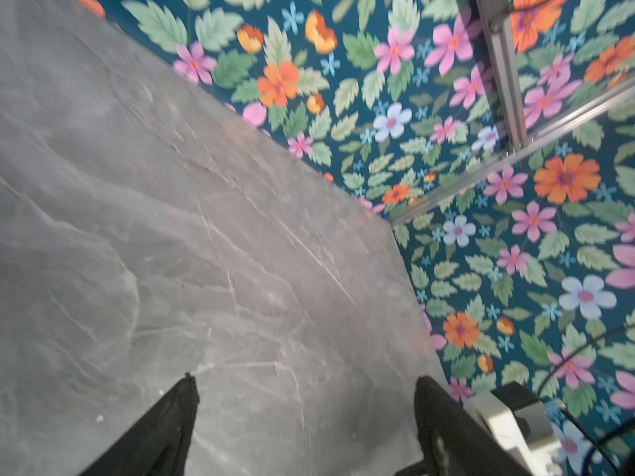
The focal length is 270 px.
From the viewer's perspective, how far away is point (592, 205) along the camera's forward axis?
647 millimetres

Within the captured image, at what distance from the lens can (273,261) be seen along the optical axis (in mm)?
372

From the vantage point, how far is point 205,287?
273 millimetres

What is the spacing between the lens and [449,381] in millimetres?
737

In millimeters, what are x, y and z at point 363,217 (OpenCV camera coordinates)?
(122, -50, 724)

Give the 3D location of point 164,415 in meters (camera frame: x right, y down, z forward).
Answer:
(-0.043, 0.047, 0.072)

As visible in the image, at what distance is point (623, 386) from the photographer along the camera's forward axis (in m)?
0.55

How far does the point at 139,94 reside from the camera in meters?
0.32

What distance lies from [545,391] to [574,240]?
33.6 centimetres

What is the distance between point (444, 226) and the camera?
847mm

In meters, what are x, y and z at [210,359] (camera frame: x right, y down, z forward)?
(-0.101, 0.107, 0.245)

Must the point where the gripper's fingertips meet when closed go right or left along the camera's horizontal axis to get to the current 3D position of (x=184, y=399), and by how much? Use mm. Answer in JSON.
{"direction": "left", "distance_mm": 38}

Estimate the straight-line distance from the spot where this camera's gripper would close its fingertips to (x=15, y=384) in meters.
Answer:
0.19

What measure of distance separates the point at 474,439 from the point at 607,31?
82.2 centimetres

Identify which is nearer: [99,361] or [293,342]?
[99,361]

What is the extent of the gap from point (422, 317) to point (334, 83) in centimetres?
59.3

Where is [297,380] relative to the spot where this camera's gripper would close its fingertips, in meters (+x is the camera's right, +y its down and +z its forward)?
(-0.020, 0.107, 0.220)

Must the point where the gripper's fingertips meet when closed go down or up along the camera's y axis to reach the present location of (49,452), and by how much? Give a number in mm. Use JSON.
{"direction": "down", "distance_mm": 67}

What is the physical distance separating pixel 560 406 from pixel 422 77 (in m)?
0.71

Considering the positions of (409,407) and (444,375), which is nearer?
(409,407)

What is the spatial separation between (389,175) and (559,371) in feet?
1.90

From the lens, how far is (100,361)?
184mm

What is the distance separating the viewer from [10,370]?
5.95 inches

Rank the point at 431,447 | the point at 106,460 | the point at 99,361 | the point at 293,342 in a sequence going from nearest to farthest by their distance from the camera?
1. the point at 106,460
2. the point at 431,447
3. the point at 99,361
4. the point at 293,342

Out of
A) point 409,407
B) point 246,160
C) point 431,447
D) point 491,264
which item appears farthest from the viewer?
point 491,264

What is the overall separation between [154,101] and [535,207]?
868 mm

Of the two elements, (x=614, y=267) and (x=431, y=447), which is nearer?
(x=431, y=447)
